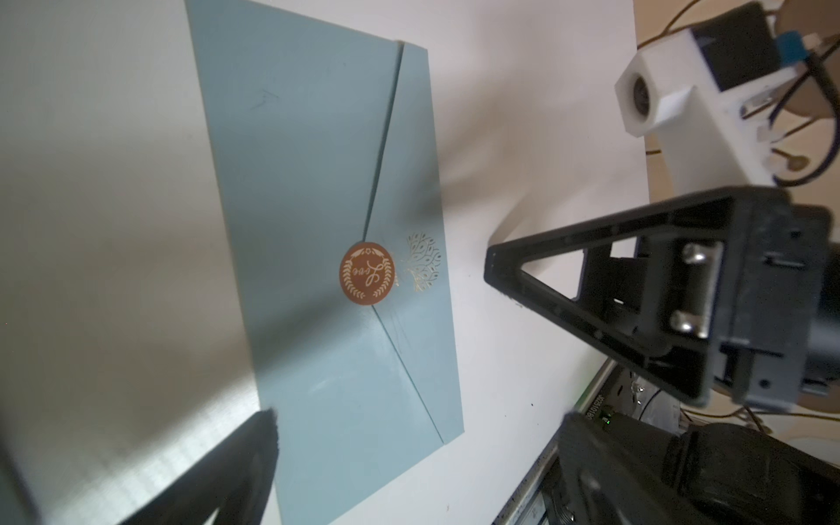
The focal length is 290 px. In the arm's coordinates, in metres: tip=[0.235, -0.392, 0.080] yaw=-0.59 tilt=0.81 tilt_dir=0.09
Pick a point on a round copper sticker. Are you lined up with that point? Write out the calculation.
Round copper sticker: pixel (365, 272)
Spot straight below the gripper: (340, 373)
Offset right in the picture: about 0.013 m
Offset up in the picture: about 0.046 m
Picture right, in the arm's axes = (cos(yaw), sin(yaw)) = (cos(-0.59), sin(-0.59)) = (0.831, -0.556)
Picture up, in the arm's axes = (-sin(yaw), cos(yaw)) = (0.556, 0.831)
Move = offset right * picture right + offset up * picture up = 0.013 * (0.831, -0.556) + 0.046 * (0.556, 0.831) = (0.036, 0.031) m
Goal = tip + move = (0.235, -0.392) + (0.036, 0.031) = (0.271, -0.361) m
Length of the move = sqrt(0.036^2 + 0.031^2) = 0.048 m
Lined up (within 0.02 m)? 0.048 >= 0.02, so no
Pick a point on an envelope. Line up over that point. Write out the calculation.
Envelope: pixel (316, 93)
Spot straight below the gripper: (340, 373)
Offset right in the picture: about -0.014 m
Offset up in the picture: about 0.121 m
Picture right, in the arm's axes = (cos(yaw), sin(yaw)) = (cos(-0.59), sin(-0.59)) = (0.831, -0.556)
Picture up, in the arm's axes = (-sin(yaw), cos(yaw)) = (0.556, 0.831)
Move = offset right * picture right + offset up * picture up = -0.014 * (0.831, -0.556) + 0.121 * (0.556, 0.831) = (0.056, 0.108) m
Goal = tip + move = (0.235, -0.392) + (0.056, 0.108) = (0.291, -0.284) m
Length of the move = sqrt(0.056^2 + 0.108^2) = 0.122 m
Already lined up (within 0.02 m)? 0.122 >= 0.02, so no
